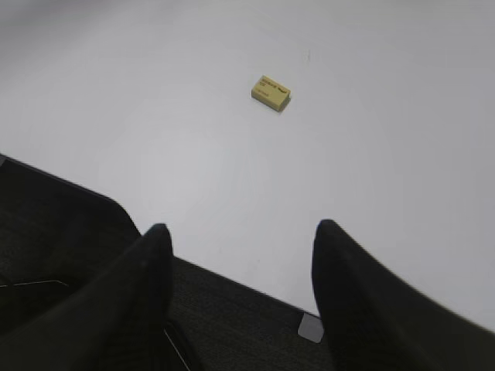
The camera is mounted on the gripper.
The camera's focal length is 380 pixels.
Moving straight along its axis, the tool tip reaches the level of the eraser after 10.2 inches.
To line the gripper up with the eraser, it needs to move 1.2 inches to the right.
